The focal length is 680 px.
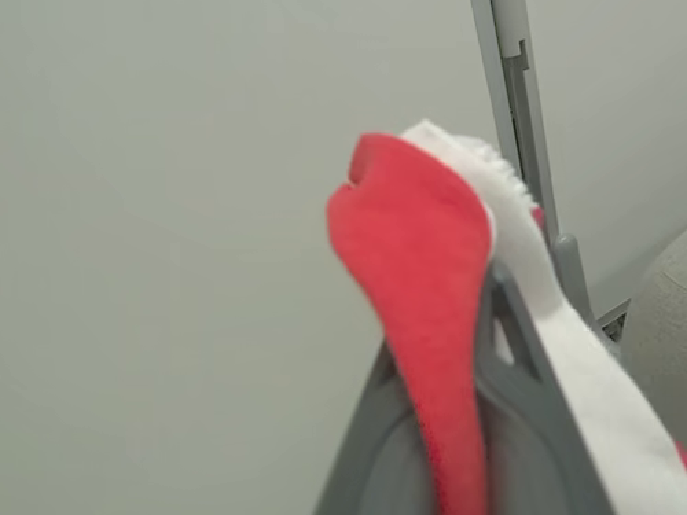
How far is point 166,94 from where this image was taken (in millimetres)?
569

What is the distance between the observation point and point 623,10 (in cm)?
77.8

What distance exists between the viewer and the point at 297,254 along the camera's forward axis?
0.666 m

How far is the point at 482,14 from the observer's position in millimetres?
686

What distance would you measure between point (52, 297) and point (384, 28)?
0.367 metres

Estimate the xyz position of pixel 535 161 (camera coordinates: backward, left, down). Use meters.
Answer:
(-0.779, -0.230, -0.117)

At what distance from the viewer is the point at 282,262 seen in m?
0.662

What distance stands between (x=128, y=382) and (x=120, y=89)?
0.813ft

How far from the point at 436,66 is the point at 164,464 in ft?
1.521

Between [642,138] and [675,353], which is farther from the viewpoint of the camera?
[642,138]

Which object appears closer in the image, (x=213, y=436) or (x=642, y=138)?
(x=213, y=436)

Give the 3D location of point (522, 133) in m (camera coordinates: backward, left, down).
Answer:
(-0.762, -0.210, -0.146)

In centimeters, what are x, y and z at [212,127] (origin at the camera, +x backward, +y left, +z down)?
(-59.3, 10.7, -11.1)

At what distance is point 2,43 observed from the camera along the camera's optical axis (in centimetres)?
50.9

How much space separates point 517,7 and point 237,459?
55.4 centimetres

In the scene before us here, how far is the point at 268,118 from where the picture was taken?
61.3 cm

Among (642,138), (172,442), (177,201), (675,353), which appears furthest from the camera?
(642,138)

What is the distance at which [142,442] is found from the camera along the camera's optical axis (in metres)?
0.647

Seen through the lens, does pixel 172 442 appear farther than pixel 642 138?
No

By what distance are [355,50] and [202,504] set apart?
0.463 meters

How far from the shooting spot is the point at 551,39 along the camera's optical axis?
2.424 ft

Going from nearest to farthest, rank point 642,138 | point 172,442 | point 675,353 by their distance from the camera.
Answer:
point 675,353, point 172,442, point 642,138

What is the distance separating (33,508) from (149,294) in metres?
0.201
